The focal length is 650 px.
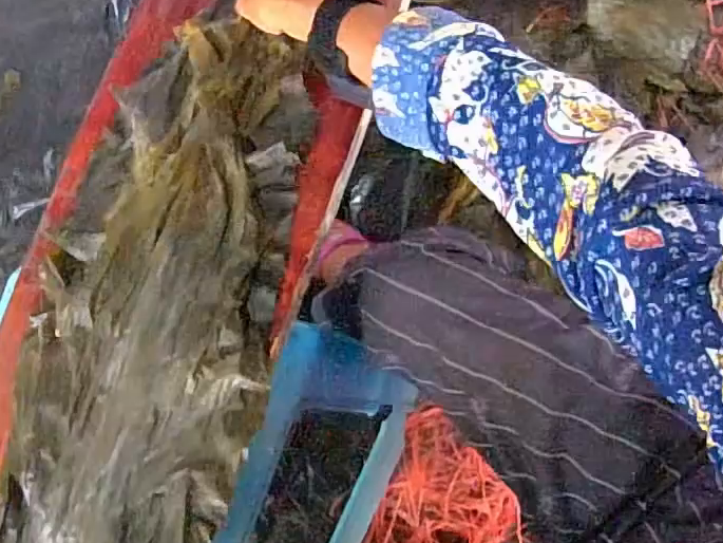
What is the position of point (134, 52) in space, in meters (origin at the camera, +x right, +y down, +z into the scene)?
(-0.192, -0.201, 0.534)

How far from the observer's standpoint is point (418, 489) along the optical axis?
818 mm

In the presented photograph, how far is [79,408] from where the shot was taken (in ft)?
1.49

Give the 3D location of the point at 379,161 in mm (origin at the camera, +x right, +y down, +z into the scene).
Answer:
(29, -155, 919)

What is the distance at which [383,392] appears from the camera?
70.7 centimetres

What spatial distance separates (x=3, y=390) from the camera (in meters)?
0.49

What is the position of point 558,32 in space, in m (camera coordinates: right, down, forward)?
(0.316, -0.361, 0.916)

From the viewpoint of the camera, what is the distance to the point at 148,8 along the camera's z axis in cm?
54.7

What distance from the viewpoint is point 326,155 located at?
470 millimetres

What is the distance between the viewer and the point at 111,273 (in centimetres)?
47.5

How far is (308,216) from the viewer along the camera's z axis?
460 millimetres

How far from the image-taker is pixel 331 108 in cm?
47.4
